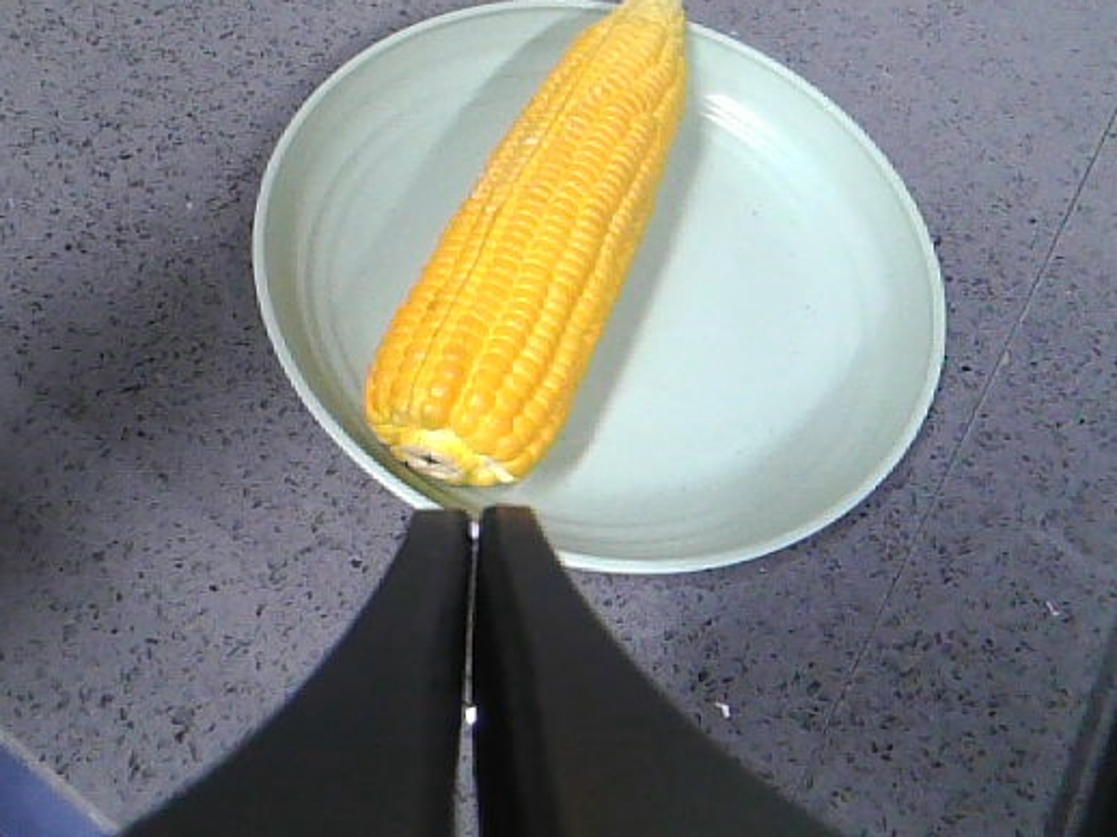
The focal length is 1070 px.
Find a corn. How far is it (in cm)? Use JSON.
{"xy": [486, 352], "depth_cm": 26.0}
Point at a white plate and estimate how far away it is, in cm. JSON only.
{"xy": [764, 374], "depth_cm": 31.0}
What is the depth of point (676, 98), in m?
0.319
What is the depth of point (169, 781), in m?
0.244
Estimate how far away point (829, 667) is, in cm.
27.4
